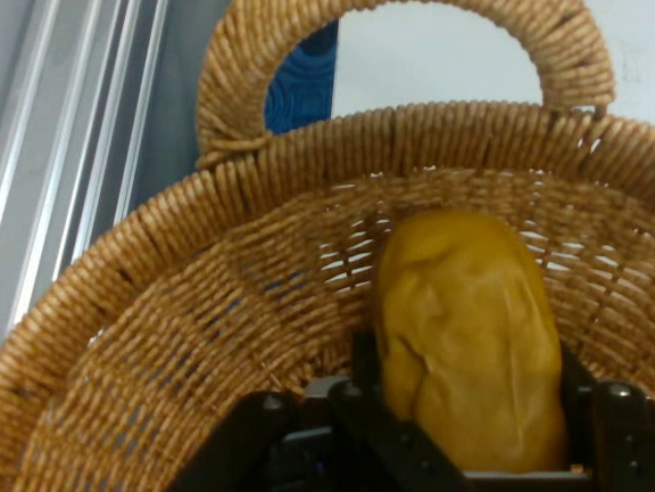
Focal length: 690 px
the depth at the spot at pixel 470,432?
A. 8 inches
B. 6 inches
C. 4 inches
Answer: B
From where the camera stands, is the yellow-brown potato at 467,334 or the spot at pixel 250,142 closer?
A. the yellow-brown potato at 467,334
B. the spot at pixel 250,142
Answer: A
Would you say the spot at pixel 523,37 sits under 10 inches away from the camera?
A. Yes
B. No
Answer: A
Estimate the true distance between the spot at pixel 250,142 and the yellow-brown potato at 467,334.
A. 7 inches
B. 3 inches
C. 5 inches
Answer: B
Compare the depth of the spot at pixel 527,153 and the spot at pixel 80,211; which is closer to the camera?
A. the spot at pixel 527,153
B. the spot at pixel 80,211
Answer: A
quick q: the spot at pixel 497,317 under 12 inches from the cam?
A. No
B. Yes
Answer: B
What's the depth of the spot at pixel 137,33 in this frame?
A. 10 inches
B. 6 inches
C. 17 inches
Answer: C
